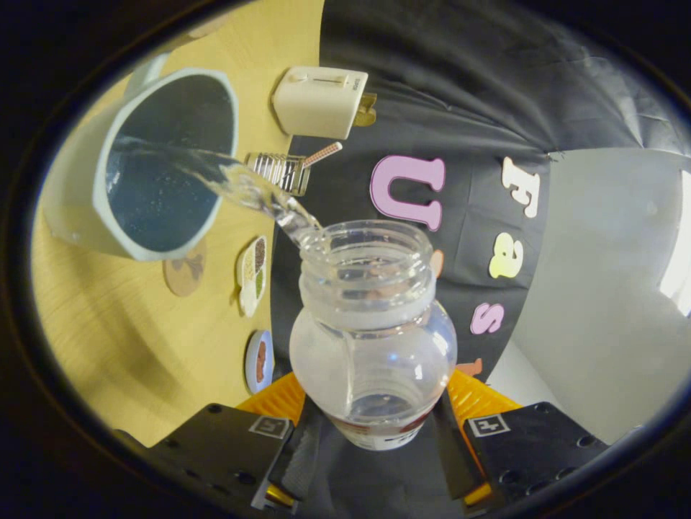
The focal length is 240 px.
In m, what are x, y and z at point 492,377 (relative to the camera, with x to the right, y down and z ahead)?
(0.979, 0.937, 1.195)

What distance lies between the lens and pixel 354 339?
7.3 centimetres

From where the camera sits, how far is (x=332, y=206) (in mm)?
821

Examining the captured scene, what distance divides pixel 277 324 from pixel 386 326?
83.8 cm

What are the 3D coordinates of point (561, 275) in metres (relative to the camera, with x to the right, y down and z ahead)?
(1.341, 0.103, 1.022)

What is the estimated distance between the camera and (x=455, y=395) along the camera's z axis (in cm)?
8.5

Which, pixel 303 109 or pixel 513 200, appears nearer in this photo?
pixel 303 109

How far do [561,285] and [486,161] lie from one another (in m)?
1.01

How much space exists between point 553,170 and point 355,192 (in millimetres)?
1386

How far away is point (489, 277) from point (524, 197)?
565 mm

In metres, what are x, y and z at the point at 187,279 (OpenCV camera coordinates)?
(-0.180, 0.023, 0.222)

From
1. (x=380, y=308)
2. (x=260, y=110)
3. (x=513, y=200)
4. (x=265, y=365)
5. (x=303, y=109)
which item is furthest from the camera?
(x=513, y=200)

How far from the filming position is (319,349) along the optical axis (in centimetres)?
8.0

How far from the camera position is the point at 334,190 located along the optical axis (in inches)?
32.04

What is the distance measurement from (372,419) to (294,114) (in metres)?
0.49

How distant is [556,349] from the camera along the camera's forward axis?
0.99 meters

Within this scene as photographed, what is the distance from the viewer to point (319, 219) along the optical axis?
2.688ft

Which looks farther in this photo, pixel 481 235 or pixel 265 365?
pixel 481 235

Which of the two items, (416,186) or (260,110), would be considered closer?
(260,110)

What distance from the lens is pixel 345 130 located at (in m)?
0.44

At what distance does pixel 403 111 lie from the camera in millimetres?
796

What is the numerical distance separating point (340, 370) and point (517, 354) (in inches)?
78.30

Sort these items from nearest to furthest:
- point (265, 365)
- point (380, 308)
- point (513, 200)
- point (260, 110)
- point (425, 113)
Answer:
1. point (380, 308)
2. point (260, 110)
3. point (265, 365)
4. point (425, 113)
5. point (513, 200)
